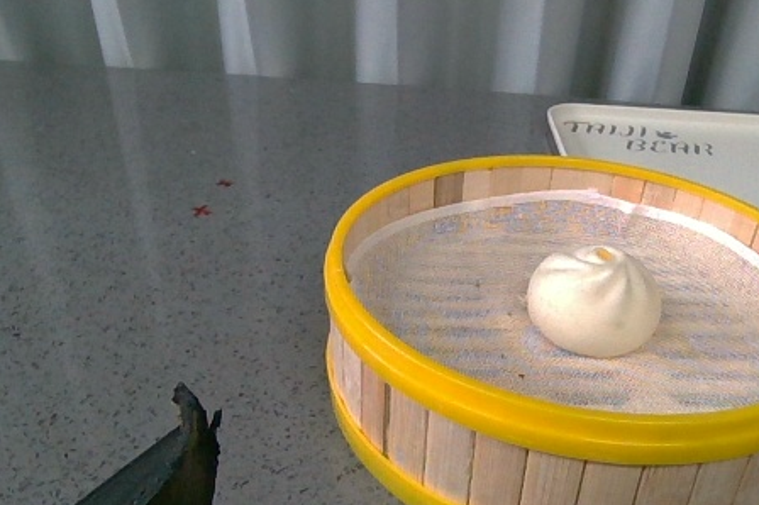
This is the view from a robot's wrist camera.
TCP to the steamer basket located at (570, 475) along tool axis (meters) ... 0.08
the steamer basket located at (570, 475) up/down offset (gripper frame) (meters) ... down 0.08
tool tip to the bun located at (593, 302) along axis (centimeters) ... 16
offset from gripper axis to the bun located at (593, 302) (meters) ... right 0.06, then down 0.07
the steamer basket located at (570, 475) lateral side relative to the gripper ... right
